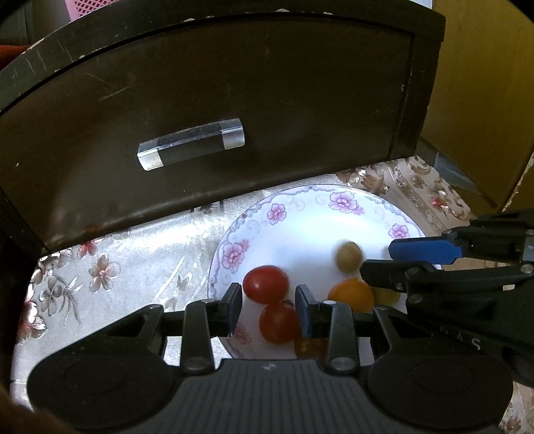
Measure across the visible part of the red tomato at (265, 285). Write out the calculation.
Physical size ≈ 2.8 cm
Opposite edges: (265, 265), (265, 303)
Apparent size = 303 − 265 = 38 px
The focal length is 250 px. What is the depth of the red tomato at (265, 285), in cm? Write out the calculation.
Distance from the camera = focal length × physical size / apparent size = 250 × 2.8 / 38 = 18.4 cm
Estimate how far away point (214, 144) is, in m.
0.190
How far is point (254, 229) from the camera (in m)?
0.213
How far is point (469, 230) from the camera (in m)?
0.114
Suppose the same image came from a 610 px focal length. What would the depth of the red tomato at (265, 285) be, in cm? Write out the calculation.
Distance from the camera = focal length × physical size / apparent size = 610 × 2.8 / 38 = 44.9 cm
